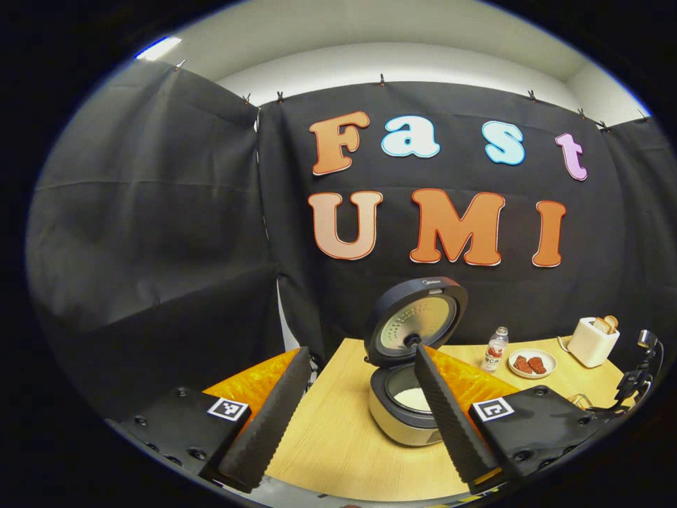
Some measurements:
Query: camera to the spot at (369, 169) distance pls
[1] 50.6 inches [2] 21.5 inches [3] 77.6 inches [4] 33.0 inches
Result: 4
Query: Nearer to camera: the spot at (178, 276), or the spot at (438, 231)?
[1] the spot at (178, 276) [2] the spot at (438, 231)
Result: 1
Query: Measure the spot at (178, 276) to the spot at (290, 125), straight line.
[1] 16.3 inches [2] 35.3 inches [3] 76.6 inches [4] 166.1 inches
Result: 2
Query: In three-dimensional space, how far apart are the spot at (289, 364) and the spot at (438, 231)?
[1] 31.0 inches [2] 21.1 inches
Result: 1
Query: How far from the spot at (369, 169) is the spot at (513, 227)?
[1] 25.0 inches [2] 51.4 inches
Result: 1
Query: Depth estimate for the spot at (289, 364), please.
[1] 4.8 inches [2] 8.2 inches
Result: 1
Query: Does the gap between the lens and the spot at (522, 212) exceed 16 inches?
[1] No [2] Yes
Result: 2
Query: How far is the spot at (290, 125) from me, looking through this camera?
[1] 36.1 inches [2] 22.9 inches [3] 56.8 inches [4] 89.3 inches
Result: 1
